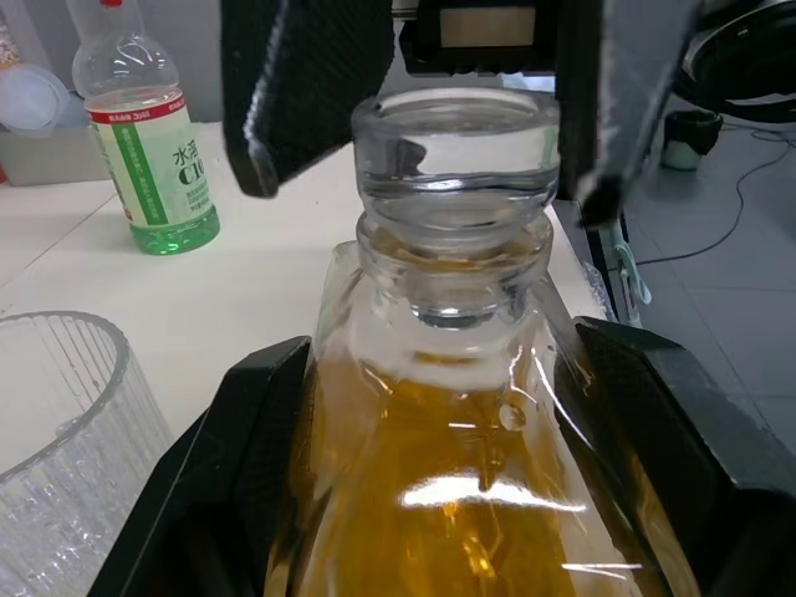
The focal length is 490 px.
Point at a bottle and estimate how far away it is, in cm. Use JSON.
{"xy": [126, 75], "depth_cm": 29.8}
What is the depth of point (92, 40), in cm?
29.2
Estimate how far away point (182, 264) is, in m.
0.342
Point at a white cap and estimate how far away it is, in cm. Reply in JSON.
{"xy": [34, 98], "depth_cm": 43.2}
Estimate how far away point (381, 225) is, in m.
0.072
